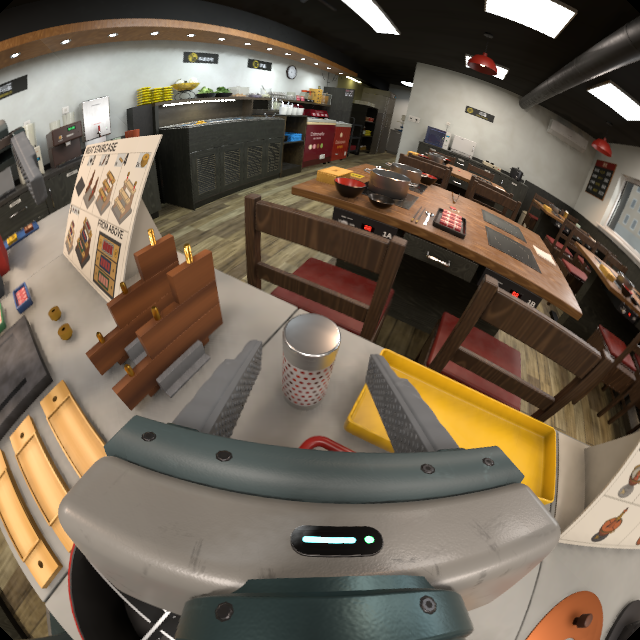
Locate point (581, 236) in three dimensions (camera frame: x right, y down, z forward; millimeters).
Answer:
(2750, -878, 1746)

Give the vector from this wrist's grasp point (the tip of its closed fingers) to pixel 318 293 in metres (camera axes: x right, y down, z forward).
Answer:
(0.000, -0.099, 0.465)

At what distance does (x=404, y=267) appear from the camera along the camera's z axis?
131.6 centimetres

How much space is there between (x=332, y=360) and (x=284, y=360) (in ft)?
0.157

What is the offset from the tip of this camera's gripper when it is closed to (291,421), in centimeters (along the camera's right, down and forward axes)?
(-3.0, 8.7, 9.2)

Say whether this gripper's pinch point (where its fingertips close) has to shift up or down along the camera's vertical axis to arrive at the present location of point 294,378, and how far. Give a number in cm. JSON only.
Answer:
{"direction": "down", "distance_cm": 2.6}

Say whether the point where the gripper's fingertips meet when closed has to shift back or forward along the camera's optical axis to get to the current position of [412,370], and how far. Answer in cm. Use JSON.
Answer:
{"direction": "forward", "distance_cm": 14.9}

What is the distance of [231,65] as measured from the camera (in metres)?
2.287

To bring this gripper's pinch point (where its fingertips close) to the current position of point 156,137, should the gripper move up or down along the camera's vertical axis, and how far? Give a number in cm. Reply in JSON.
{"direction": "up", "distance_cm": 31.3}

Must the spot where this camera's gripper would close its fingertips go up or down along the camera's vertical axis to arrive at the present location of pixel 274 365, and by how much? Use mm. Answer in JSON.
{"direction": "down", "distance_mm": 28}

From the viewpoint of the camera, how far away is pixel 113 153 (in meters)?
0.339

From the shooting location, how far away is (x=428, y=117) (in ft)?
12.227

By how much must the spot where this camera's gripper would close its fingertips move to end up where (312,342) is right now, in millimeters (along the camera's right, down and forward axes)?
(-3, -12, 36)

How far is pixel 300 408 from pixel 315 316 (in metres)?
0.117

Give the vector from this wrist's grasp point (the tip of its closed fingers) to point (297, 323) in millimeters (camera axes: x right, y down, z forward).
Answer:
(-18, -29, 51)

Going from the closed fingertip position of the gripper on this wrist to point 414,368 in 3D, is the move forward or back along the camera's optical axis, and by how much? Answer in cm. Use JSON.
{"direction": "forward", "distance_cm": 14.5}

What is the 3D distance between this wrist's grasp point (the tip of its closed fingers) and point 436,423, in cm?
11.2

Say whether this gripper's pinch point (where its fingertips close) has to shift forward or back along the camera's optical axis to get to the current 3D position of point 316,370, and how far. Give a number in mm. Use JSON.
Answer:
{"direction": "forward", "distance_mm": 44}

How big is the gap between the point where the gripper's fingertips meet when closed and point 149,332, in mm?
184

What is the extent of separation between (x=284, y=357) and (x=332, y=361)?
0.047 metres
